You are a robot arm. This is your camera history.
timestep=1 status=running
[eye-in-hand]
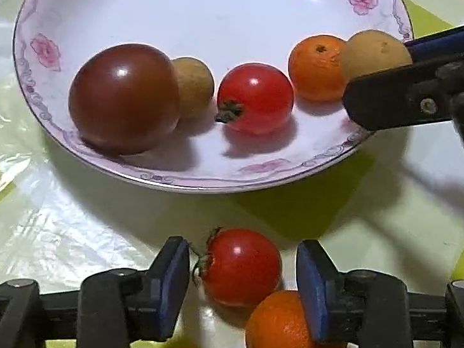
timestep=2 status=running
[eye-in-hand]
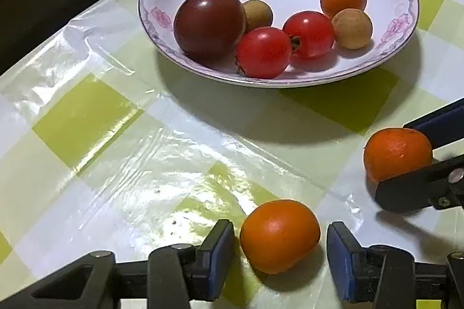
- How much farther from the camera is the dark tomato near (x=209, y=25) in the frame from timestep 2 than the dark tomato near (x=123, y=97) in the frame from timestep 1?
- 0.029 metres.
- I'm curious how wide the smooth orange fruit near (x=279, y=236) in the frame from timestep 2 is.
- 0.033 metres.
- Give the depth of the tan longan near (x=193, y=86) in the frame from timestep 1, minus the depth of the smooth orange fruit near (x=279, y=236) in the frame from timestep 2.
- 0.047 metres.
